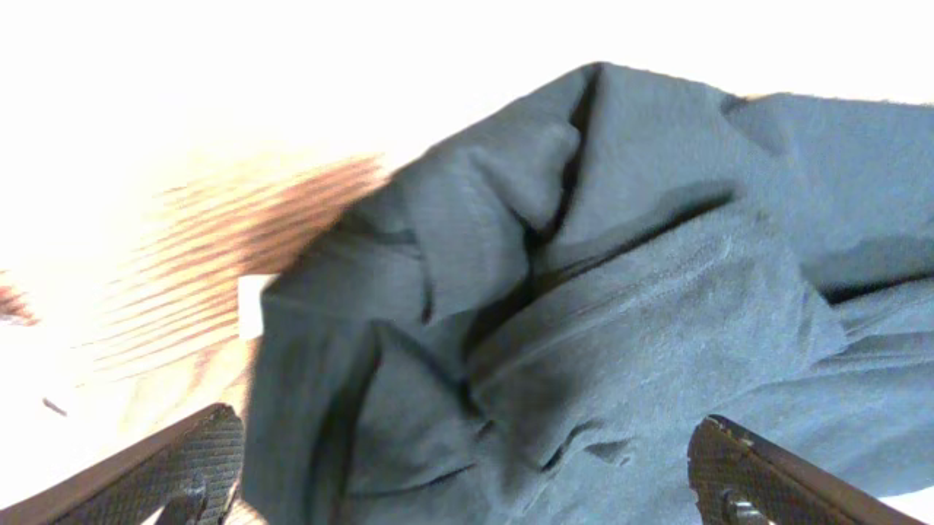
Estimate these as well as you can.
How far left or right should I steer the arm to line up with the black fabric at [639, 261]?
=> Right by 0.067m.
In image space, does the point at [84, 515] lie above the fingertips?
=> No.
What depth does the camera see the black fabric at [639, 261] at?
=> 0.184m.
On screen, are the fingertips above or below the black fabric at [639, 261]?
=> Below.
